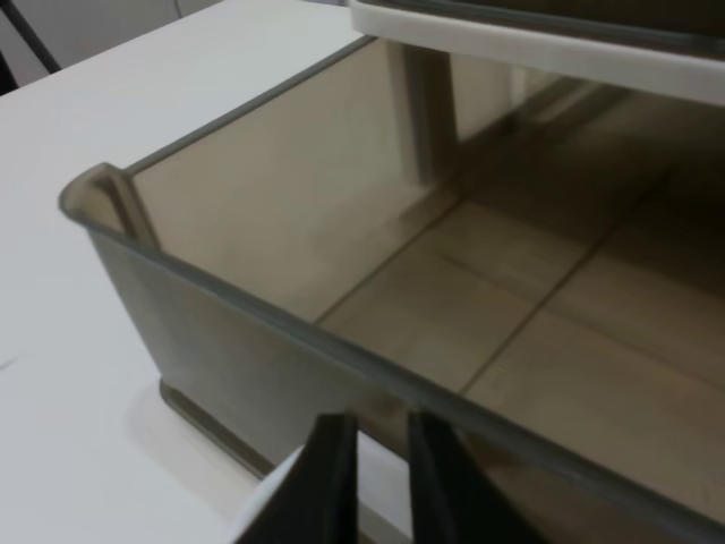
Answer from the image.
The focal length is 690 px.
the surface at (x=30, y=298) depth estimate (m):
0.316
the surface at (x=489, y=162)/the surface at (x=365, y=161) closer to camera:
surface at (x=365, y=161)
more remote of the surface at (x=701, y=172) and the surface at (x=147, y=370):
surface at (x=701, y=172)
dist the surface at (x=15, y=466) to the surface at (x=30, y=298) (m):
0.100
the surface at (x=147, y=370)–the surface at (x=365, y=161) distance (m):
0.121
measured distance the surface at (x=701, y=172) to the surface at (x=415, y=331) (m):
0.160
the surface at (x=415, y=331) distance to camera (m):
0.272
